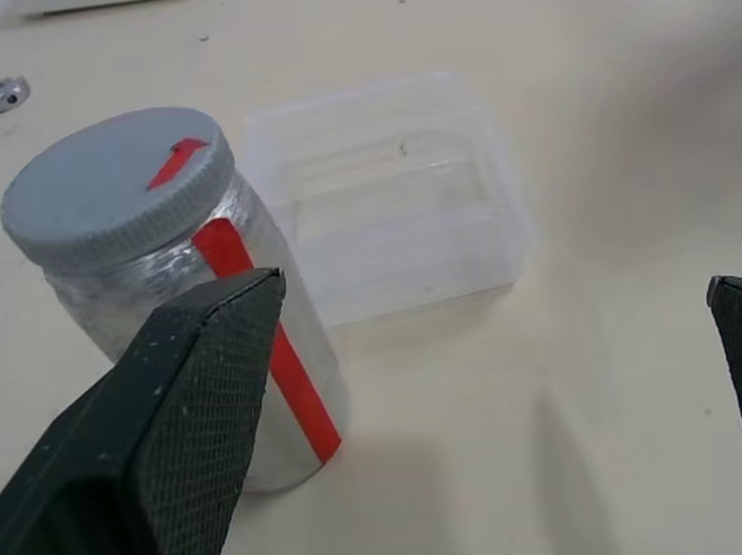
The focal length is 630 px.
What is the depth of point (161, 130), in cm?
14.8
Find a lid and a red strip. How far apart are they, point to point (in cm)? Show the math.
Lid: pixel (127, 183), depth ≈ 13.5 cm
Red strip: pixel (220, 244), depth ≈ 14.1 cm
Difference in the image plane ≈ 2.3 cm
Depth difference = 14.1 − 13.5 = 0.6 cm
Total distance = √(difference in the image plane² + depth difference²) = √(2.3² + 0.6²) = 2.4 cm
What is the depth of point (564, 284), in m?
0.246
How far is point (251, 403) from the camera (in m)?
0.087
